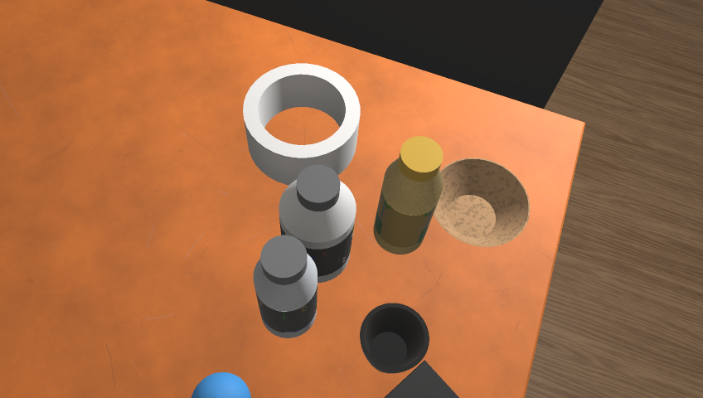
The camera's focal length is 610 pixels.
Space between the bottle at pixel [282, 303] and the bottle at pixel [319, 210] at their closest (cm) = 0.6
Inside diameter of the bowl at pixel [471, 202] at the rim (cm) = 8.3
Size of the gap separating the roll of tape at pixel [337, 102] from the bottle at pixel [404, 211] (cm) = 5.4
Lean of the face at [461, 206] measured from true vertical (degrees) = 90
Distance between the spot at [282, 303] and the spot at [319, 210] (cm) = 6.8
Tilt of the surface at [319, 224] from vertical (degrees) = 34
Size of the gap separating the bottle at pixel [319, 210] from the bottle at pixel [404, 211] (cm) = 2.3
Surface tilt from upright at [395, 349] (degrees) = 90
